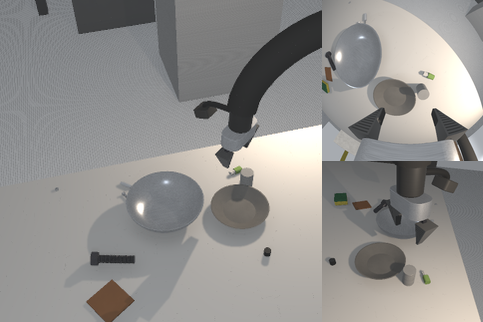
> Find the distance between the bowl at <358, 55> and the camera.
21.3 cm
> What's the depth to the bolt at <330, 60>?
20.9 cm
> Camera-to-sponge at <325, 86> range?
25.7 cm
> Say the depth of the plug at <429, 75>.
20.7 cm
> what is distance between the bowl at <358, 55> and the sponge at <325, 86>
32.0 cm
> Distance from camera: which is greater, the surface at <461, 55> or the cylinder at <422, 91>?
the surface at <461, 55>
